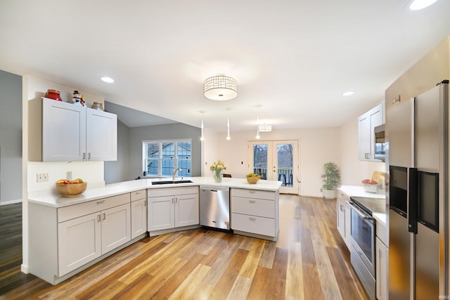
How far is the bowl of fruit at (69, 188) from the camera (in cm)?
215.0
